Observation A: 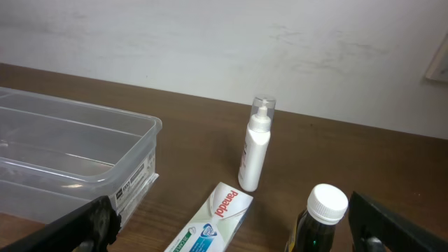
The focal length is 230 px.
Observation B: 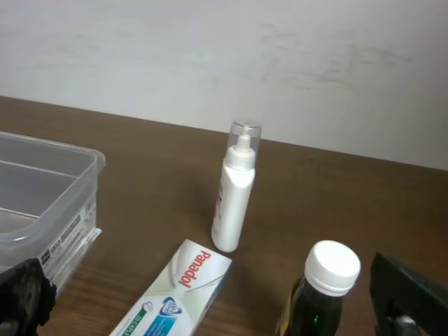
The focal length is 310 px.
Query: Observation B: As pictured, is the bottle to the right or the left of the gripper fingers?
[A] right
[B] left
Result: A
